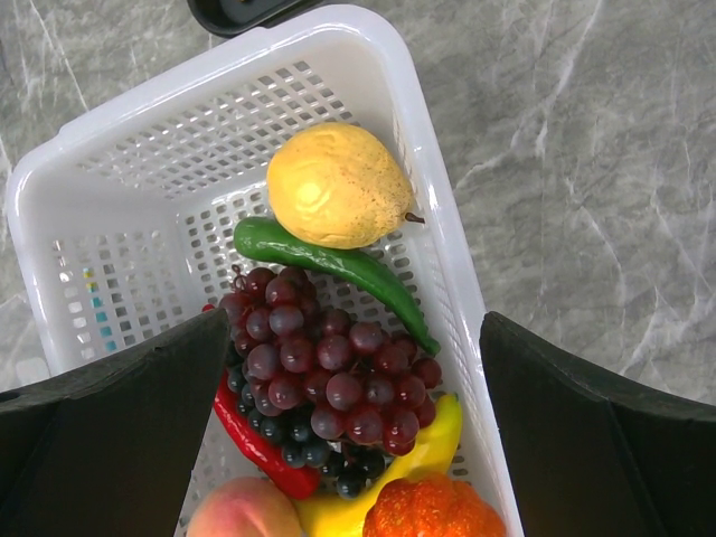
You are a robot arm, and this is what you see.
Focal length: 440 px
[INFO] the surface at (303,73)–the surface at (111,273) distance: 197 millimeters
[INFO] the surface at (681,171) camera depth: 252 millimeters
[INFO] the surface at (317,374) range from camera: 251 millimeters
[INFO] more distant: the surface at (661,507) or the surface at (347,379): the surface at (347,379)
[INFO] closest between the surface at (627,38) and the surface at (111,273): the surface at (627,38)
